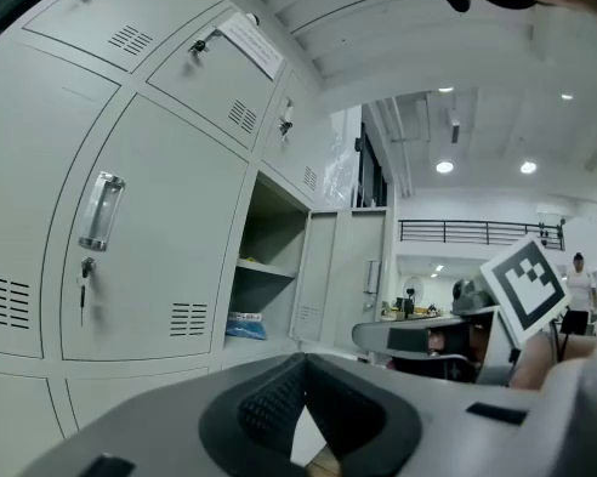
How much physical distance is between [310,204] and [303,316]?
1.195ft

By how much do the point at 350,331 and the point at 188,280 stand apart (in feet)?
1.37

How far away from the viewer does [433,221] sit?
5.18 m

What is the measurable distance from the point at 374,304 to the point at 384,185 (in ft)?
19.11

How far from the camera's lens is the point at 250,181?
0.41 metres

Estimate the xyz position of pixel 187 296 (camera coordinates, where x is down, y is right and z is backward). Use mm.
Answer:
(99, -200, -289)

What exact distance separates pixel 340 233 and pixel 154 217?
1.498ft

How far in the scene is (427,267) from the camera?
504.8cm

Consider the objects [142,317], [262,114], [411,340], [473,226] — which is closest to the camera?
[411,340]

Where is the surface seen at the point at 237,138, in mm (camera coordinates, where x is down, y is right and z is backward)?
(-224, -135, -382)

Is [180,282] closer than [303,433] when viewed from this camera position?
Yes

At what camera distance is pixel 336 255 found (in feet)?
1.73

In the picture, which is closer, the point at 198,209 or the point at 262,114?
the point at 198,209

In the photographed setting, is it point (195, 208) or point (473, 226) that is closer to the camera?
point (195, 208)

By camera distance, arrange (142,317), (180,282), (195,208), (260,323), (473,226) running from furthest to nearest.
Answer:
(473,226)
(260,323)
(195,208)
(180,282)
(142,317)

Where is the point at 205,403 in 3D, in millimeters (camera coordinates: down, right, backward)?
(53, -31, -42)

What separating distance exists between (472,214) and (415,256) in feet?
7.93

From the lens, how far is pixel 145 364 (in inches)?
8.19

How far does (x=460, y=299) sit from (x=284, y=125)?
54.6 centimetres

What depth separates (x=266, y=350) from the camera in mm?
433

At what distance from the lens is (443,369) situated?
0.365 ft

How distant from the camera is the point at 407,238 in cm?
559.4

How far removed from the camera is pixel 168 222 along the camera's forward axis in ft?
0.89
